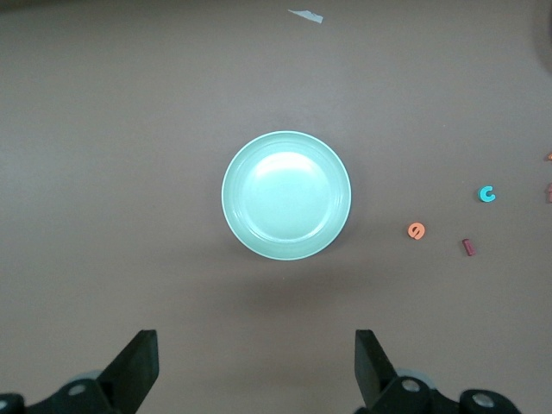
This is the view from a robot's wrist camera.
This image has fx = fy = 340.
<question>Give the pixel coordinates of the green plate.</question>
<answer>column 287, row 194</answer>
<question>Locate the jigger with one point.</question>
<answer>not found</answer>
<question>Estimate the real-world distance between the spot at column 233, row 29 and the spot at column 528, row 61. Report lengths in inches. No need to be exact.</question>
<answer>about 18in</answer>
